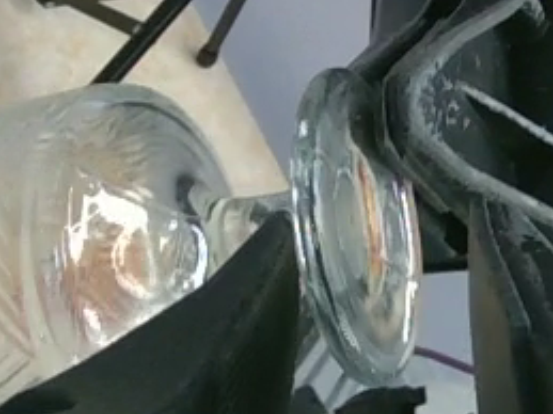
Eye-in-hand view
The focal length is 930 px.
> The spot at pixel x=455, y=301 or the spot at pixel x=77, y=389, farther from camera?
the spot at pixel x=455, y=301
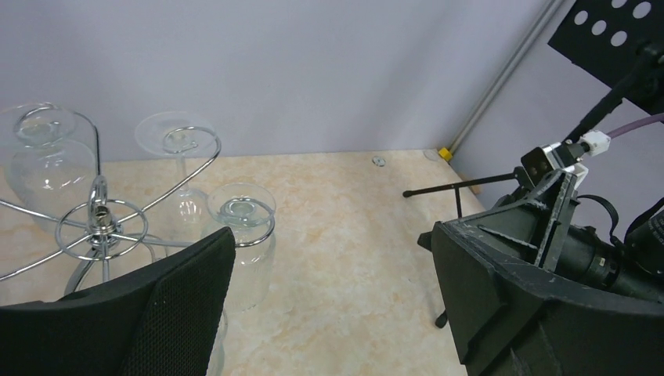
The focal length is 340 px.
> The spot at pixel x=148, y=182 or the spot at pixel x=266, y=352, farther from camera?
the spot at pixel x=148, y=182
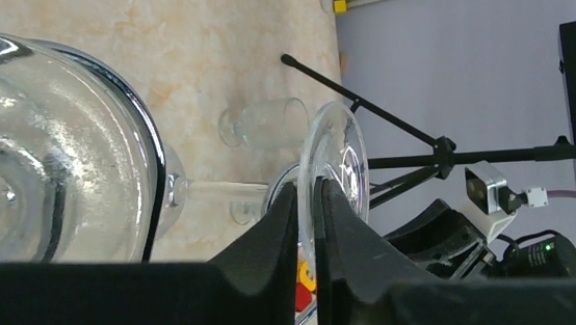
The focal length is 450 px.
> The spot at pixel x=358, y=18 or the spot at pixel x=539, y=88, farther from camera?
the spot at pixel x=358, y=18
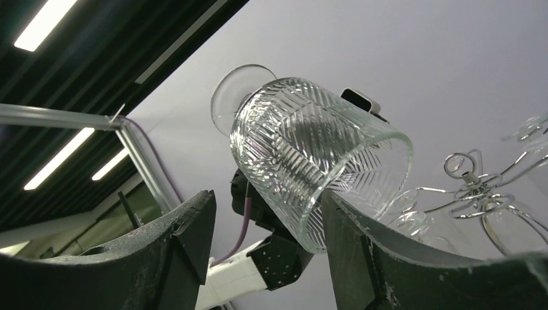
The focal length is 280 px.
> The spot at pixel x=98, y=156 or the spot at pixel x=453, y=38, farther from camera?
the spot at pixel x=98, y=156
